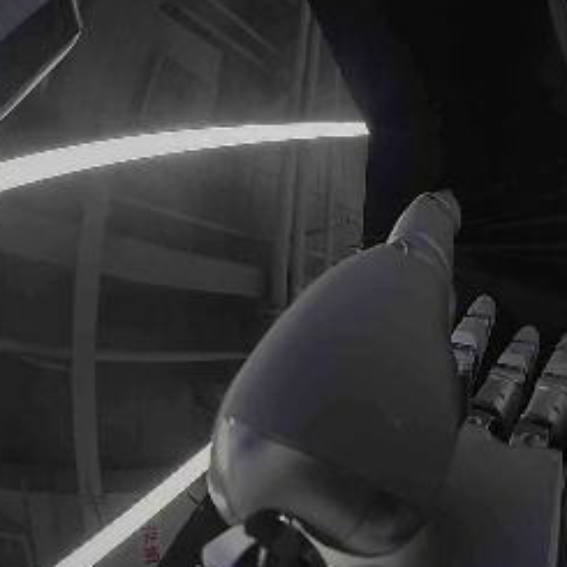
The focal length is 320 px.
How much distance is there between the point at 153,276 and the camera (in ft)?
6.66

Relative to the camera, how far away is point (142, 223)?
233.5 centimetres

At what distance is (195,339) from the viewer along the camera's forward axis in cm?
258.4

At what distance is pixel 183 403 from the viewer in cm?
267.0

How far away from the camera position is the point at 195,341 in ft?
8.48

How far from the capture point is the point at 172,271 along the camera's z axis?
207.7cm

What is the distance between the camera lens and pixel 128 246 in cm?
196.0

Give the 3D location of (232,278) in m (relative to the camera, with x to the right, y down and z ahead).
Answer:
(-0.357, -0.021, 2.265)

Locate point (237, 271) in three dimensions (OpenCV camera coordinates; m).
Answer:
(-0.325, -0.060, 2.264)

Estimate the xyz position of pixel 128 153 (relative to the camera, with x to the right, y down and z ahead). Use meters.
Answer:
(-0.791, -0.467, 1.475)

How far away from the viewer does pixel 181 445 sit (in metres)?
2.67

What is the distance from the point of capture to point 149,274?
201.8cm
